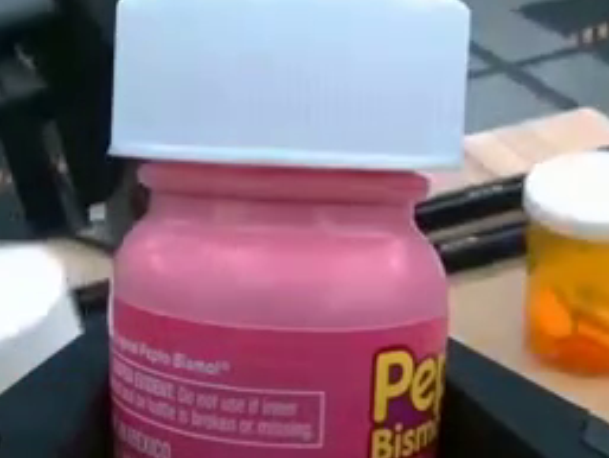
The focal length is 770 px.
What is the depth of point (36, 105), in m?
0.843
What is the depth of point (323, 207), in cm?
7.6
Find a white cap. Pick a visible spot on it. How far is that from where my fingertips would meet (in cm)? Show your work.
Where the fingertips would meet: at (266, 349), depth ≈ 10.9 cm
White cap: at (290, 67), depth ≈ 7.3 cm
Forward = object depth - fingertip depth = 7.3 - 10.9 = -3.6 cm
Right of the fingertips ≈ -0.1 cm
Down from the fingertips ≈ -3.3 cm
Distance = sqrt(forward^2 + right^2 + down^2) = sqrt((-3.6)^2 + (-0.1)^2 + (-3.3)^2) = 4.9 cm
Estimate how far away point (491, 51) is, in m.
2.997
